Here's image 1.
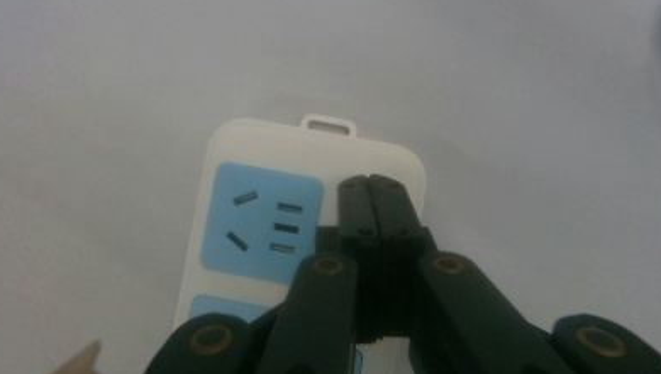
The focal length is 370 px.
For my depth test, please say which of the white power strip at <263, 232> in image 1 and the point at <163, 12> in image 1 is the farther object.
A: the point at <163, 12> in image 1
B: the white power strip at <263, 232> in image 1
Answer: A
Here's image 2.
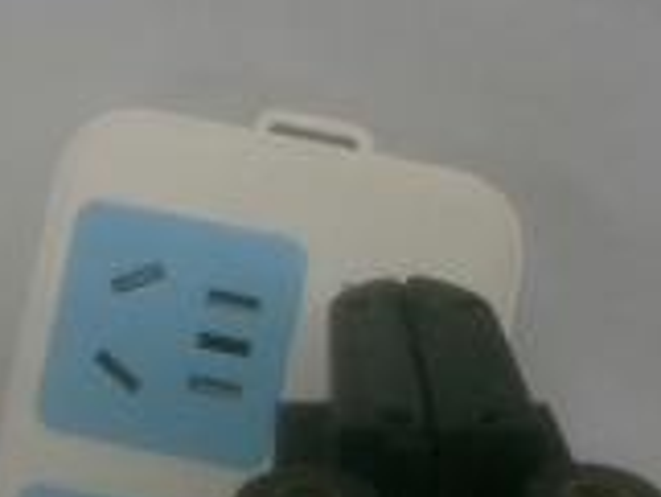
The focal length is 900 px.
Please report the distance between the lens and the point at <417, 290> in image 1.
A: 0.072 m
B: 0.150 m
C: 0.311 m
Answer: A
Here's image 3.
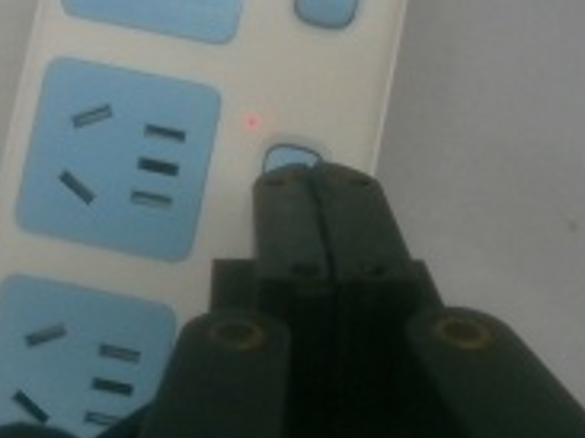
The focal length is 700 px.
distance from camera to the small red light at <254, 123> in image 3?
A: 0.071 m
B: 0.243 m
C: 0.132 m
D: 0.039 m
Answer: C
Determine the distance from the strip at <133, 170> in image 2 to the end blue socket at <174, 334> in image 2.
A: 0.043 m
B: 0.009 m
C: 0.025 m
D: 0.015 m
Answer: C
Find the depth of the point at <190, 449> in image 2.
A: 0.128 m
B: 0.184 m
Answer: A
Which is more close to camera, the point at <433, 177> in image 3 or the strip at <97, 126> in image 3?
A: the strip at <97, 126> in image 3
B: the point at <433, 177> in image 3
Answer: A
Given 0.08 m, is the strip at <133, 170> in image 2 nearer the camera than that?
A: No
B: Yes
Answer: A
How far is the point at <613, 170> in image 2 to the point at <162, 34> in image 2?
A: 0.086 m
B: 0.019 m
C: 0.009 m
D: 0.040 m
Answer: A
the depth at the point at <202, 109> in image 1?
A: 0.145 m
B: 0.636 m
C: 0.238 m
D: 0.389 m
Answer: A
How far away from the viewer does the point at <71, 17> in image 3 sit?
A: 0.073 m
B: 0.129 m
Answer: B
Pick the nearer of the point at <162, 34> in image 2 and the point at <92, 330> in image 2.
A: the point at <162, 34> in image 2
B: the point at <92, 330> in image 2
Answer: B
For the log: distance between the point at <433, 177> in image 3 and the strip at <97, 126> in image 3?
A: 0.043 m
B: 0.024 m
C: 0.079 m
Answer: C
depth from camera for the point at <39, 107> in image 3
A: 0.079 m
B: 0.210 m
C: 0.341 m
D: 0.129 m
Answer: D
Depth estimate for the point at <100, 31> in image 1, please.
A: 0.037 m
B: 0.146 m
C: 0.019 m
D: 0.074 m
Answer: B
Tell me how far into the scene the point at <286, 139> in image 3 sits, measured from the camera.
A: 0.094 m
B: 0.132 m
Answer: B
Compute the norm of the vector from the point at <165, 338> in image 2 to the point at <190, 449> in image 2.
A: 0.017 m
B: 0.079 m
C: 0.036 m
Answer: A
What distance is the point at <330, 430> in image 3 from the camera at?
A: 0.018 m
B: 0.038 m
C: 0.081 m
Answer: C
